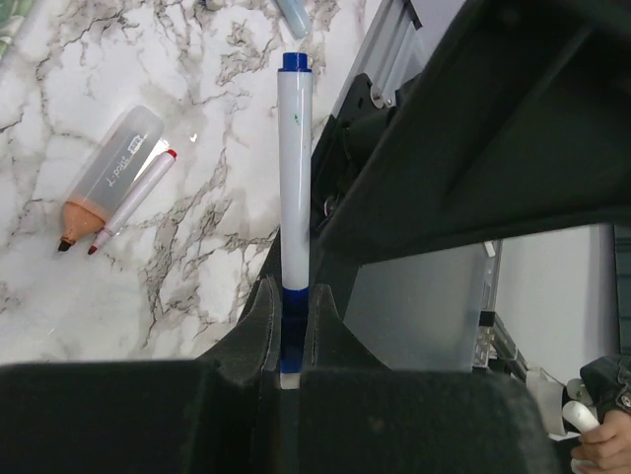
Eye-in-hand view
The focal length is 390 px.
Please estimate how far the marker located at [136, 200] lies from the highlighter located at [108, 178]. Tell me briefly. Best guess: 0.9in.
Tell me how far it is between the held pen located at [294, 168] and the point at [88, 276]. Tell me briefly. Roughly 7.1in.
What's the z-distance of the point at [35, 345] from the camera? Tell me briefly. 8.0in, roughly.
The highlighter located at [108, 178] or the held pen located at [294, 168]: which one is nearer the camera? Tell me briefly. The nearer one is the held pen.
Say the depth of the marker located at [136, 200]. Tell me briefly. Around 9.5in.
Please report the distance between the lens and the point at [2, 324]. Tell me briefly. Approximately 7.6in.
